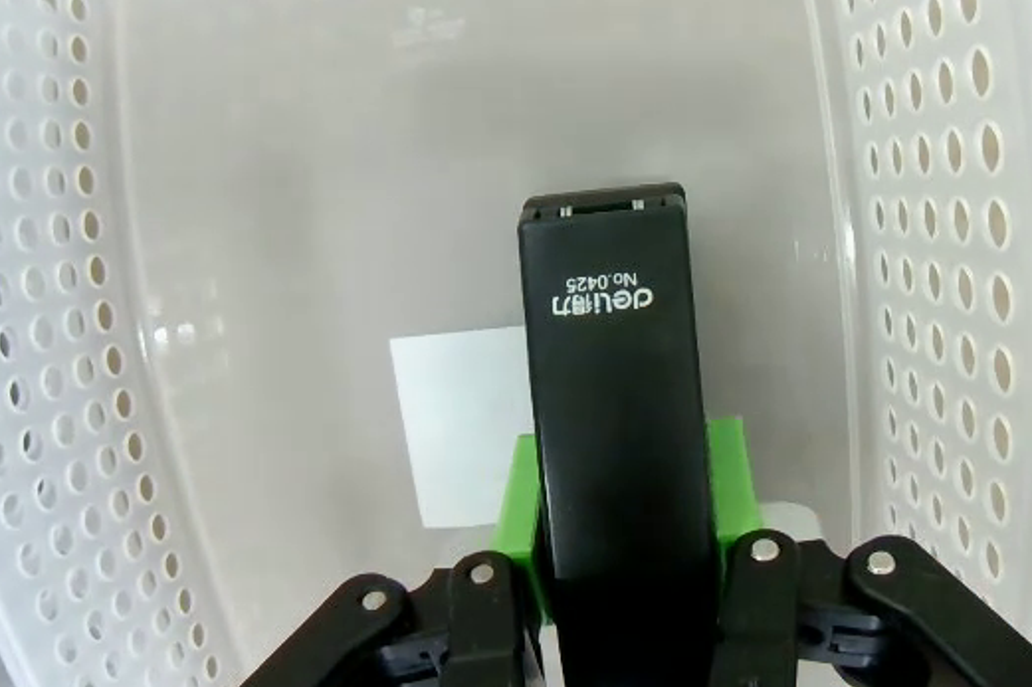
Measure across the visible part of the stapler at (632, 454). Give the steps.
True span ≈ 2.7 cm
Edge pixels: (538, 463), (708, 447)
Apparent span = √((708 − 538)² + (463 − 447)²) = 171 px
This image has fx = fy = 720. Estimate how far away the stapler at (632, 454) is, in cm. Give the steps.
Depth = focal length × true span / apparent span = 720 × 2.7 / 171 = 11.4 cm
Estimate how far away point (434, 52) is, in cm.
15.9
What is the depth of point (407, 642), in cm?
9.7
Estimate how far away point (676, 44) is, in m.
0.156
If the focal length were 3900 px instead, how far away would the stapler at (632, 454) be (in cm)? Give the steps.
Depth = focal length × true span / apparent span = 3900 × 2.7 / 171 = 61.6 cm
